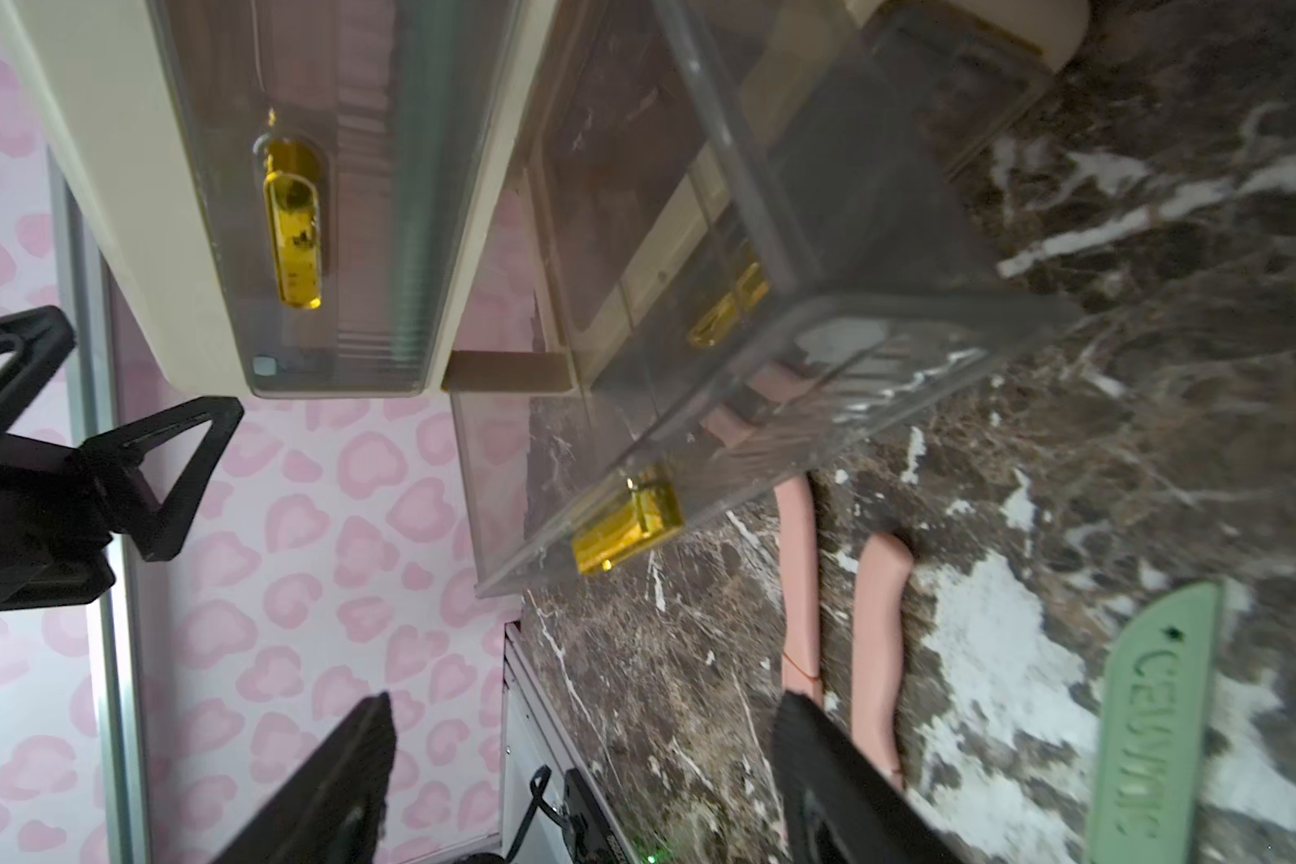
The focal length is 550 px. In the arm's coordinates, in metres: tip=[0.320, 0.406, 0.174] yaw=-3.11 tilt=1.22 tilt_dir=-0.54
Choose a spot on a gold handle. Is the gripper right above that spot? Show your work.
Gold handle: pixel (295, 215)
Going straight down, the gripper lands at: (1089, 626)
Gap right in the image: about -0.062 m
Gap up in the image: about 0.101 m
Image right, in the arm's axes = (cos(yaw), sin(yaw)) = (cos(-3.11), sin(-3.11)) = (-1.000, -0.032)
Image up, in the arm's axes = (-sin(yaw), cos(yaw)) = (0.032, -1.000)
Move = gap right * image right + gap up * image up = -0.062 * (-1.000, -0.032) + 0.101 * (0.032, -1.000) = (0.065, -0.099) m
Goal = tip + move = (0.320, 0.406) + (0.065, -0.099) = (0.385, 0.307) m
Length of the move = sqrt(0.065^2 + (-0.099)^2) = 0.118 m
Lined up (within 0.02 m)? 0.118 >= 0.02, so no
